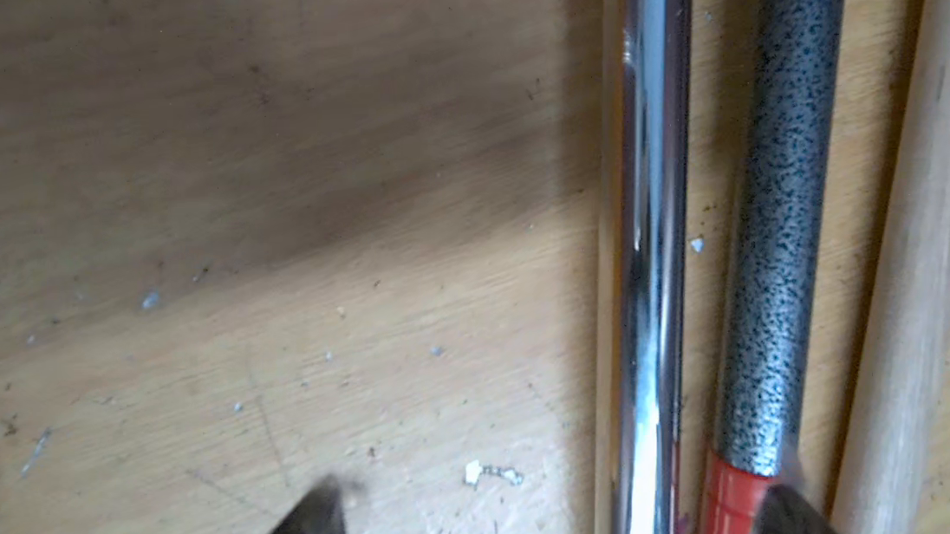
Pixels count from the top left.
- What lateral direction should the gripper take to retreat from the speckled shaft at (758,342)?
- Left.
- With a forward move of 2.8 inches, do the fingertips end up beyond where they'd be level with the speckled shaft at (758,342)?
- Yes.
